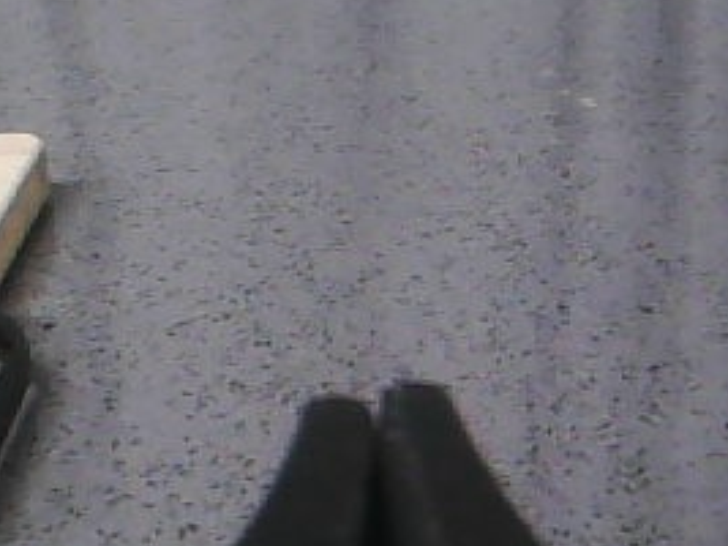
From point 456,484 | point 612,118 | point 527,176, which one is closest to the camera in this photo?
point 456,484

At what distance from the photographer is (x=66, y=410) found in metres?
0.305

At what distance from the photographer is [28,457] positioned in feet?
0.953

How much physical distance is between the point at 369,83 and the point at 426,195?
99mm

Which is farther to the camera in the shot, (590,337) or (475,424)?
(590,337)

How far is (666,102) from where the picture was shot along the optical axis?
454 millimetres

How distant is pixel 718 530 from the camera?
261mm

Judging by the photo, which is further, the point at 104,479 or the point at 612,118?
the point at 612,118

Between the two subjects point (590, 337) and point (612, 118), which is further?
point (612, 118)

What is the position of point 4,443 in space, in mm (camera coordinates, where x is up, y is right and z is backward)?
(-36, -77, -295)

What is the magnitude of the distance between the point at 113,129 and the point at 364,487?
368mm

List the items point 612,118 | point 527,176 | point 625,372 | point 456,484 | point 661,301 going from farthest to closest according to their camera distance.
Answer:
point 612,118, point 527,176, point 661,301, point 625,372, point 456,484

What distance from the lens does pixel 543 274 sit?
1.151 ft

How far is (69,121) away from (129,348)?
0.511ft

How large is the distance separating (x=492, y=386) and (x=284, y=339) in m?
0.053

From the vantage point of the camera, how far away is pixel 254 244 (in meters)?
0.373

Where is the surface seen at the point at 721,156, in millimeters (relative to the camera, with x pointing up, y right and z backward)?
(36, 111, -413)

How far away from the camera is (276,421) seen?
0.298 metres

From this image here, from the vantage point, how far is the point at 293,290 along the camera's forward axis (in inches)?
13.73

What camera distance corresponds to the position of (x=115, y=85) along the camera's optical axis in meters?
0.488

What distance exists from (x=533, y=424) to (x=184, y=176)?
0.166 m

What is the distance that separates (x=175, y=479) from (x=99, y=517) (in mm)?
17

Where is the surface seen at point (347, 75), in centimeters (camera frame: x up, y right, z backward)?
(7.3, -0.6, -49.1)
